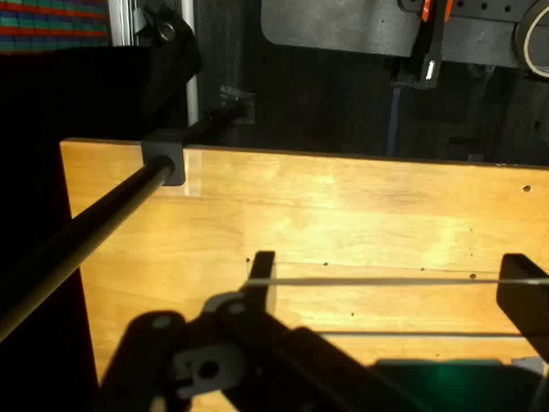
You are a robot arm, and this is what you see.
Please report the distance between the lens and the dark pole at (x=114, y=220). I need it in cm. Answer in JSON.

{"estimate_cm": 40.1}

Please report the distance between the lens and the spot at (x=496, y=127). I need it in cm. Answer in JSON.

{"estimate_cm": 112.6}

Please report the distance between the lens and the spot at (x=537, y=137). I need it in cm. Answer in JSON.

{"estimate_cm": 111.9}

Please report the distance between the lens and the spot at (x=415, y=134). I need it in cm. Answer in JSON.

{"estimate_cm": 116.6}

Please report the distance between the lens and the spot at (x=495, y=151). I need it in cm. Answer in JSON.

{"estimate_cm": 115.1}

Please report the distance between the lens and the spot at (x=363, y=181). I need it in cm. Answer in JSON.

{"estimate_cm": 50.4}

